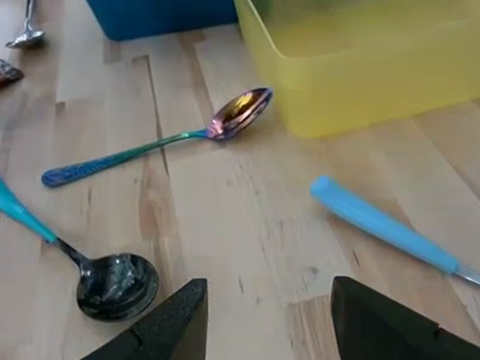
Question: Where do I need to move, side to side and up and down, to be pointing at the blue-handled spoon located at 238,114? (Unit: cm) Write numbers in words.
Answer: one centimetre to the left and three centimetres up

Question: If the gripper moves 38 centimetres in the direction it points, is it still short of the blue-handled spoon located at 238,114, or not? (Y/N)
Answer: N

